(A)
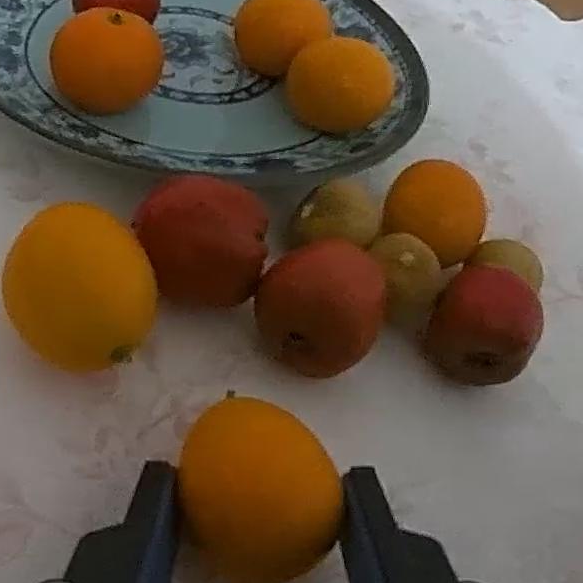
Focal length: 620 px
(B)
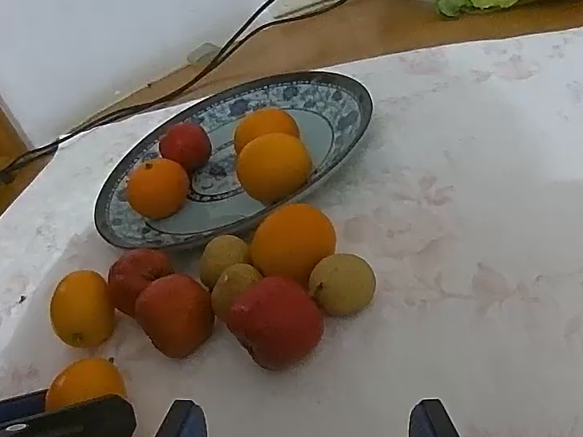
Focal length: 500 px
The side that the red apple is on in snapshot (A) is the right.
